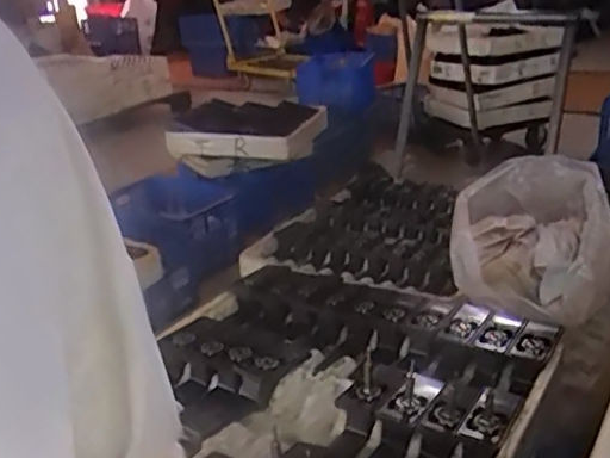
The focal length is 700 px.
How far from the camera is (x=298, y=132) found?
2.850 metres

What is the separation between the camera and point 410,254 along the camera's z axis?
1.477 meters

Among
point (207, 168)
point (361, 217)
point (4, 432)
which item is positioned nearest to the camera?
point (4, 432)

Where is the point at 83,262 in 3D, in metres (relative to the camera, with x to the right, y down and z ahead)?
(-0.097, 0.015, 0.313)

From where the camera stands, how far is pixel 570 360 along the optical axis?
3.869 feet

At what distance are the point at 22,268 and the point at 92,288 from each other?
0.048 m

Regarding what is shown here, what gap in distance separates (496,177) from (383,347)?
0.488 metres

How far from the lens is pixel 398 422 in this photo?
0.765 m

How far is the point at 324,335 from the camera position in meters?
1.017

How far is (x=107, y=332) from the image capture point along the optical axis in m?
0.325

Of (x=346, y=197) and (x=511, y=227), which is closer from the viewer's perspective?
(x=511, y=227)

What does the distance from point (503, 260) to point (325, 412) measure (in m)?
0.492

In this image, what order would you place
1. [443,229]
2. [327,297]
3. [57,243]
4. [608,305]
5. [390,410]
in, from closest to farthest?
[57,243] → [390,410] → [327,297] → [608,305] → [443,229]

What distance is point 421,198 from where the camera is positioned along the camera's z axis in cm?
181.0

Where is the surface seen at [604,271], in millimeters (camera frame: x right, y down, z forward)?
(531, 75, 1221)

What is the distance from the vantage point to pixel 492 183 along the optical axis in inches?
52.54

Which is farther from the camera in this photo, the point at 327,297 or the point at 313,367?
the point at 327,297

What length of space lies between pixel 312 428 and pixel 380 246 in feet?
2.403

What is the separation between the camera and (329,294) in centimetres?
102.2

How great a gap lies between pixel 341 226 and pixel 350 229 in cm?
2.6

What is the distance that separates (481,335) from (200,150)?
2117mm

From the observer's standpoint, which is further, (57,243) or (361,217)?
(361,217)

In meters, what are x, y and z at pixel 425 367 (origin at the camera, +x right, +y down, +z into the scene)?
(0.160, 0.184, 0.924)
